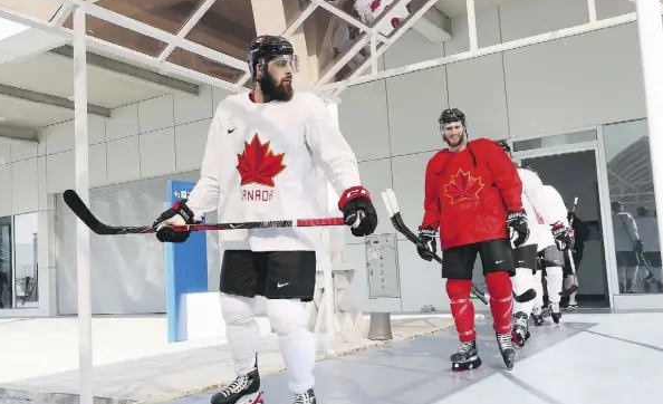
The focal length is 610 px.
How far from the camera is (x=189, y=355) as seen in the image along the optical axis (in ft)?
20.9

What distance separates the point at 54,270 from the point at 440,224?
15.3 m

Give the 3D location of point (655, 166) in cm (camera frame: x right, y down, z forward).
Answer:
(99, -11, 188)

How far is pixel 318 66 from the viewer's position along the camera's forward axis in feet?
18.9

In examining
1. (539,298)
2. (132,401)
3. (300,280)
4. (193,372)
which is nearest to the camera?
(300,280)

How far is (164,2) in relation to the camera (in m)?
4.33

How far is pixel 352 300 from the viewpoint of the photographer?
6633 millimetres

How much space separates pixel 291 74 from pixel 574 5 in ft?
27.4

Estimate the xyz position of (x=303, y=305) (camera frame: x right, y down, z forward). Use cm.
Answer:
(-12, 45, 262)

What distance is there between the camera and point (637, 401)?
2.93 m

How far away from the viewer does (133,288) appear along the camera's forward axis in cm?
1528

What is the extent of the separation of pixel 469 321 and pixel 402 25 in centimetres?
333

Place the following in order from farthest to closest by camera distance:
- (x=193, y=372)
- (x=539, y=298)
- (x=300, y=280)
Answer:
(x=539, y=298)
(x=193, y=372)
(x=300, y=280)

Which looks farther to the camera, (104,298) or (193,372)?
(104,298)

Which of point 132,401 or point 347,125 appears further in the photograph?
point 347,125

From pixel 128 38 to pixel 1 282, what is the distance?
16478 millimetres

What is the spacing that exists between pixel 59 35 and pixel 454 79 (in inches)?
309

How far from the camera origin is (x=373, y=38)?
5.94 m

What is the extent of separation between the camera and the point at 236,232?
2.77 m

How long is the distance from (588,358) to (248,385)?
8.37ft

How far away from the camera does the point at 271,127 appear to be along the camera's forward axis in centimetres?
272

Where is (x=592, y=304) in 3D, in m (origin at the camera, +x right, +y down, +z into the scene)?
(4.40, 1.73, 10.36)

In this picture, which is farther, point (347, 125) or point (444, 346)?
point (347, 125)
